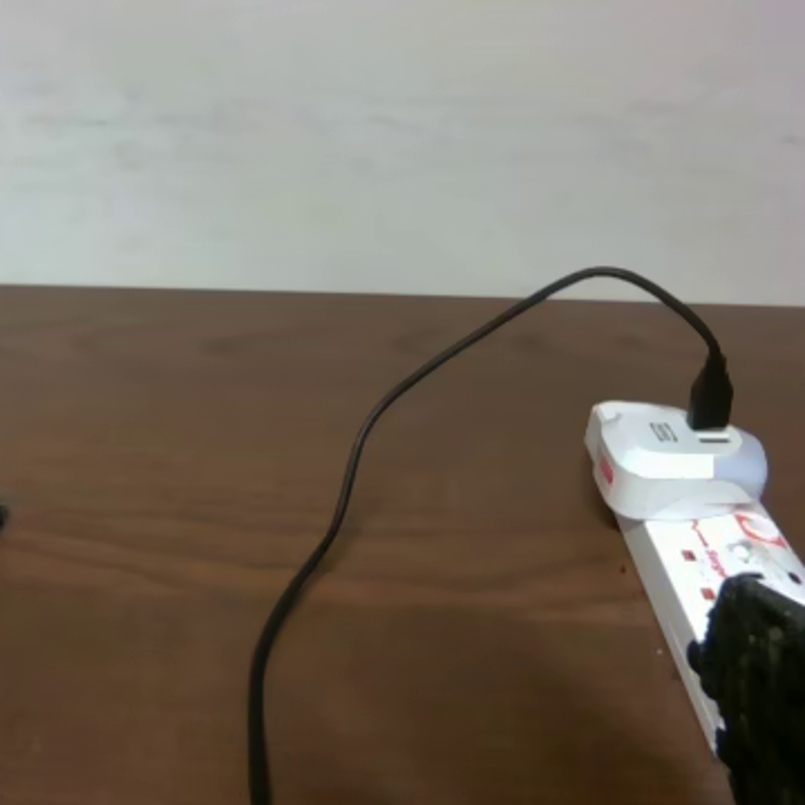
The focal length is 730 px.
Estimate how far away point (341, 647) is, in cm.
30.5
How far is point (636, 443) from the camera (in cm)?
32.8
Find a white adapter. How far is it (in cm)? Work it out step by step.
Pixel: (676, 472)
Edge pixels: (676, 410), (676, 519)
Size in pixels = 519 - 410 = 109 px
Real size ≈ 5.1 cm
Depth = focal length * real size / size in pixels = 730 * 5.1 / 109 = 34.2 cm
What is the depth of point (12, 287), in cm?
64.7
